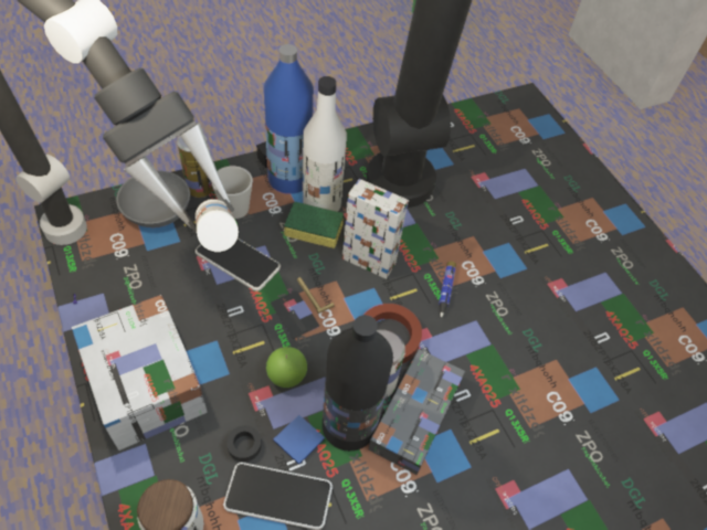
Looking at this photo, is the bowl at 148,204 or the jar at 169,507 farther from where the picture was taken?
A) the bowl
B) the jar
Answer: A
depth of the phone at 278,496
A) 33.8 centimeters
B) 99.1 centimeters
C) 57.8 centimeters
Answer: B
How much extra depth does pixel 106,448 have over pixel 72,38?
A) 22.5 centimeters
B) 45.3 centimeters
Answer: A
How far off is the bottle at 286,120 from whoever took this picture?
A) 119.3 centimeters
B) 193.1 centimeters
C) 73.6 centimeters
Answer: A
For this image, determine the depth of pixel 421,447.
A) 221.3 centimeters
B) 101.0 centimeters
Answer: B
